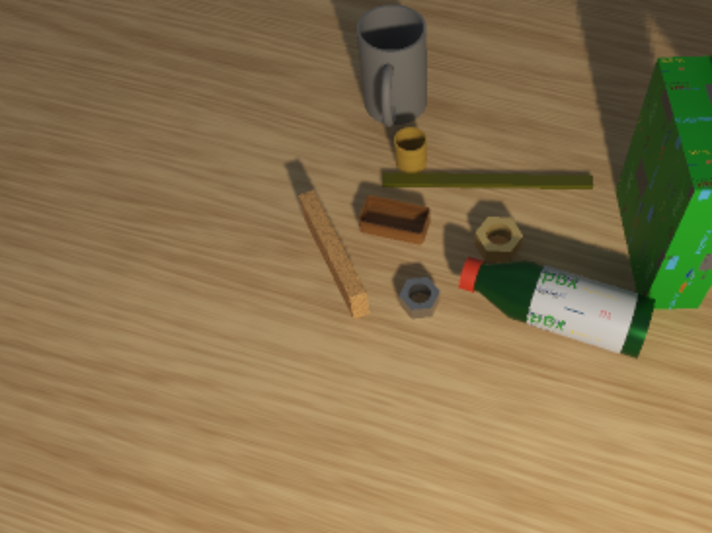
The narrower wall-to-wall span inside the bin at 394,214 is 3.0 centimeters.
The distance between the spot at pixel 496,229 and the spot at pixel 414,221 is 8.0 centimeters.
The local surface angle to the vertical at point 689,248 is 0°.
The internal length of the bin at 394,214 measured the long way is 6.1 centimeters.
